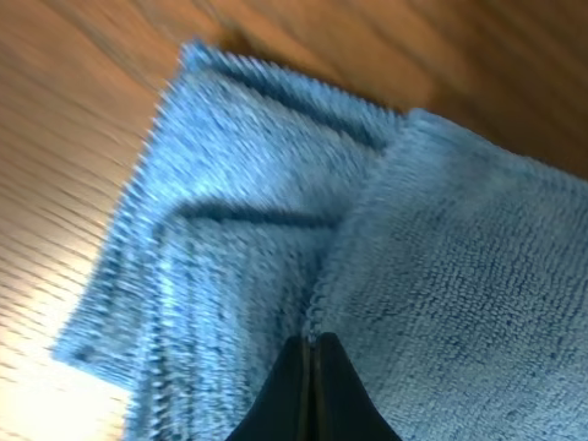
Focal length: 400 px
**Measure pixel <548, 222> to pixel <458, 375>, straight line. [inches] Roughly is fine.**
2 in

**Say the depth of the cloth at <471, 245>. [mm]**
122 mm

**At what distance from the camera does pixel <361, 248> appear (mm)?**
121 mm

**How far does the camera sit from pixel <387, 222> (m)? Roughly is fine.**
0.12 m

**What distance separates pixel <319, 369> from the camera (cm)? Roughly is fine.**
7 cm

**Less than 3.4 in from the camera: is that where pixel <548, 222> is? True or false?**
False

